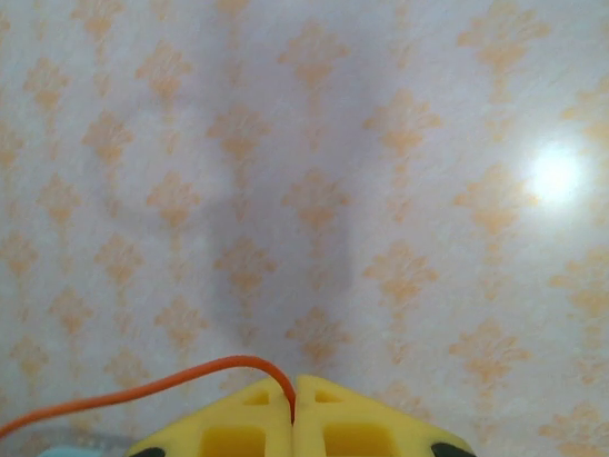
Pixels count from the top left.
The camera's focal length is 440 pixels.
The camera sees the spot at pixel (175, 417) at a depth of 45.2 centimeters.
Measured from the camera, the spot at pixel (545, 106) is 31.8 centimeters away.
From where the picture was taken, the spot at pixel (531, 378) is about 34.7 centimeters away.
